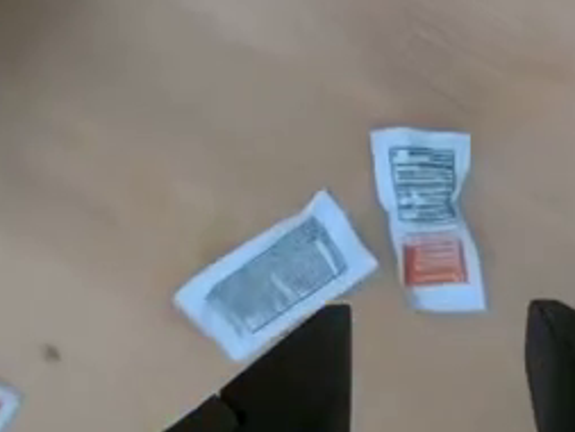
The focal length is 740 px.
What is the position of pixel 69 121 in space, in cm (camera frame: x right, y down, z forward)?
(-6.9, -3.0, 24.2)

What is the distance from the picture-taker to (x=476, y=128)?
0.727 ft

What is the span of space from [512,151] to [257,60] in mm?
83

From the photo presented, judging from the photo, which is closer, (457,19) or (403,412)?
(457,19)

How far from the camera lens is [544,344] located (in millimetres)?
93

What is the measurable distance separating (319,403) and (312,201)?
16.3 cm

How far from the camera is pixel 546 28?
0.21m

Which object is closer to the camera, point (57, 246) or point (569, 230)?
point (569, 230)

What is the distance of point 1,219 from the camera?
10.00 inches

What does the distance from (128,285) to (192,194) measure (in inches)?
1.55

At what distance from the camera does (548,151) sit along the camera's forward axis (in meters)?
0.22

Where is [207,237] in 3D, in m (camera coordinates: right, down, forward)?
(-0.025, 0.007, 0.245)

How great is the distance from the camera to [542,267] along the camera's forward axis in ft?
0.75

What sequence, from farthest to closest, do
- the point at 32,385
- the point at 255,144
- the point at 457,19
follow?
the point at 32,385
the point at 255,144
the point at 457,19

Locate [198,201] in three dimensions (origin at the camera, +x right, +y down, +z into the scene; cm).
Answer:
(-2.8, -0.5, 24.2)

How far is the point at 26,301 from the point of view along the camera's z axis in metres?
0.26

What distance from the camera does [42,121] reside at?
243mm

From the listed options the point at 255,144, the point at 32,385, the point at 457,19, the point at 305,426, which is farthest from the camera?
the point at 32,385

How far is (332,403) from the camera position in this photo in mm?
81

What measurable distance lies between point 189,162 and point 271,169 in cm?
2.6

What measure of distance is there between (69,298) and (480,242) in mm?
139

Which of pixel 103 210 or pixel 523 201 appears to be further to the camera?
pixel 103 210

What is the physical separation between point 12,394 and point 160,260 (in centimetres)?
7.6
